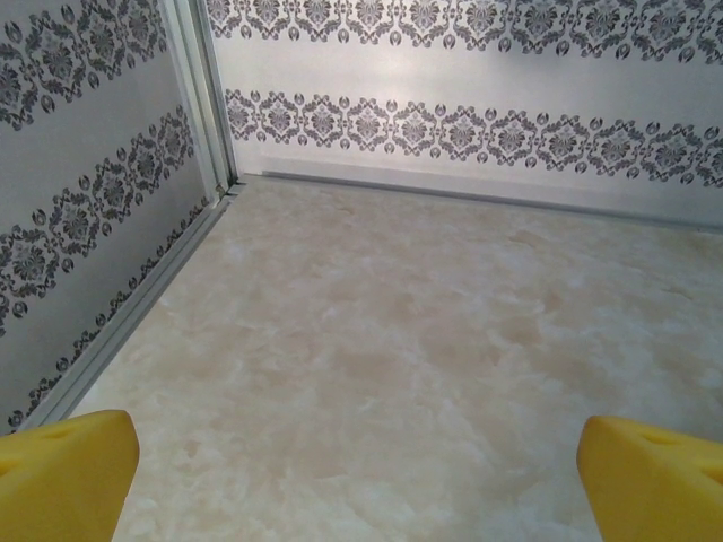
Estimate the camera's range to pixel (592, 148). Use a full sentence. The range from the camera to pixel (592, 148) is 52.7 centimetres.
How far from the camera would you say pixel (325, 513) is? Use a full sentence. The camera sees pixel (325, 513) at a depth of 29.5 centimetres.
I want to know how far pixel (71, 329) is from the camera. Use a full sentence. Looking through the camera, pixel (71, 329) is about 43.4 centimetres away.
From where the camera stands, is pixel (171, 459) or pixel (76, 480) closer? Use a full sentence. Between pixel (171, 459) and pixel (76, 480), the one more in the foreground is pixel (76, 480).
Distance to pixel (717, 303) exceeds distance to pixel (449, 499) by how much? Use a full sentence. Pixel (717, 303) is more remote from the camera than pixel (449, 499) by 13.1 centimetres.
